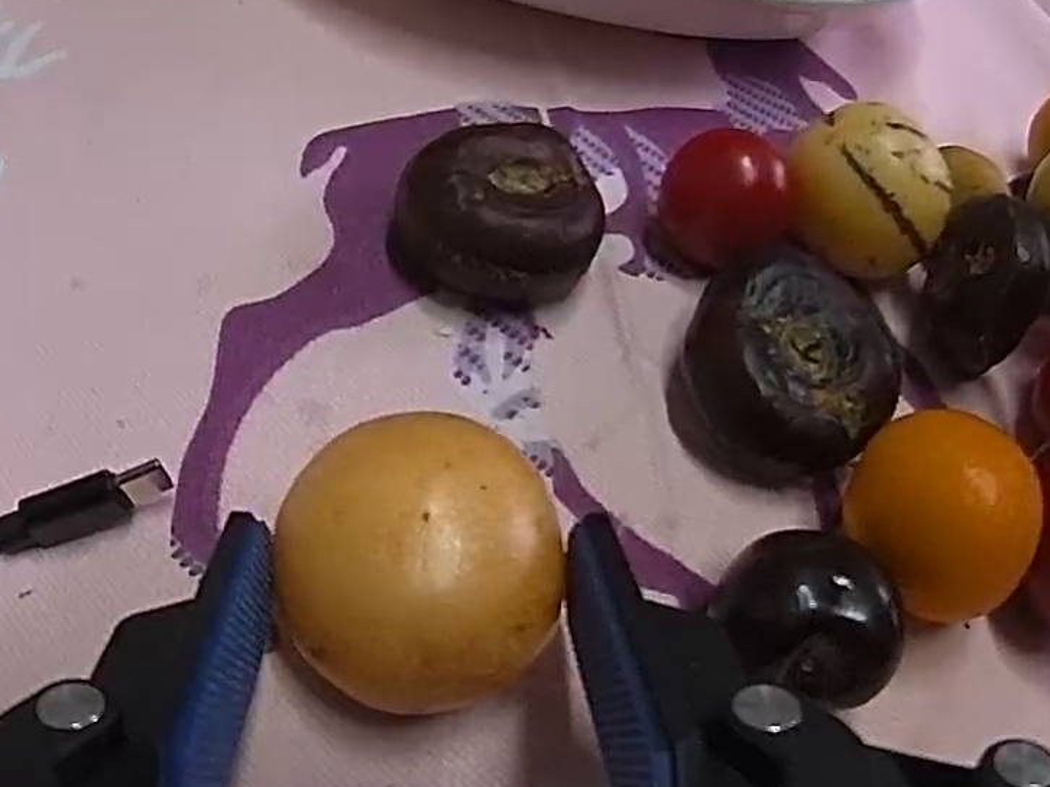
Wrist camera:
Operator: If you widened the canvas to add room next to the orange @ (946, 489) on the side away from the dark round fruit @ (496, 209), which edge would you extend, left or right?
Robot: right
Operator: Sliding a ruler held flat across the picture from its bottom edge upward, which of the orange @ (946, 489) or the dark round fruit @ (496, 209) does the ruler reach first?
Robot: the orange
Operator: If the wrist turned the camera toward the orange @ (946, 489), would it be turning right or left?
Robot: right
